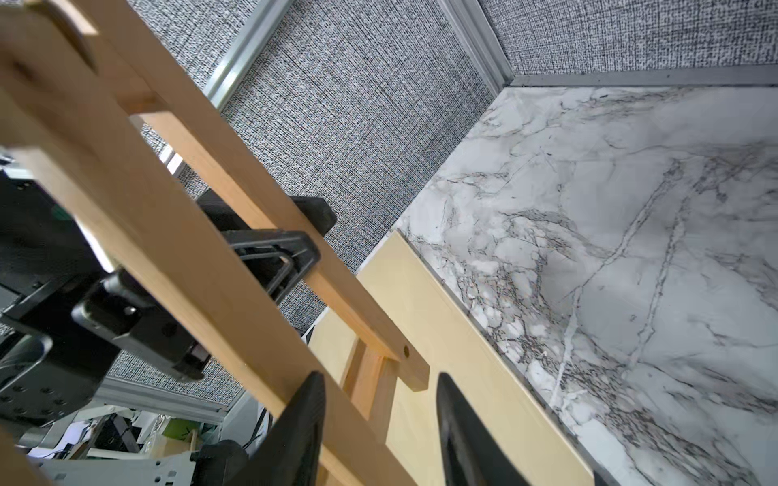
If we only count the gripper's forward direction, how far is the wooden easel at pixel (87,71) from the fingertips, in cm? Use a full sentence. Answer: The approach-axis offset between the TCP and the wooden easel at pixel (87,71) is 2.1 centimetres.
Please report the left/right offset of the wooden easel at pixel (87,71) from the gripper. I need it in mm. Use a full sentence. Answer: Centering the tool tip on the wooden easel at pixel (87,71) calls for a sideways translation of 80 millimetres to the left.
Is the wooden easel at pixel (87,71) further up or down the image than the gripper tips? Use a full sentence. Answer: In the image, the wooden easel at pixel (87,71) appears further up.
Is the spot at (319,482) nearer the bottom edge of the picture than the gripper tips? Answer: Yes.
